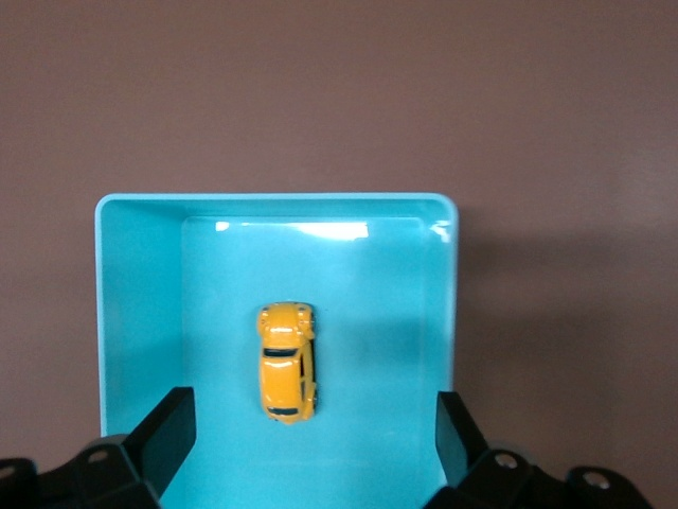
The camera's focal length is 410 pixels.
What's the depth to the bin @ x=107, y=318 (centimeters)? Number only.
28.8

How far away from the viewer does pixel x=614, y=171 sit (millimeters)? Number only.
332

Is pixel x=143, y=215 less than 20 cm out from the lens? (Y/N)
N.

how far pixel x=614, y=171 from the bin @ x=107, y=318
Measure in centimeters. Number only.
40.8

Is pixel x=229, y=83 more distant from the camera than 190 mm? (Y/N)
Y.

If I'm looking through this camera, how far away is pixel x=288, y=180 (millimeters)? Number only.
363

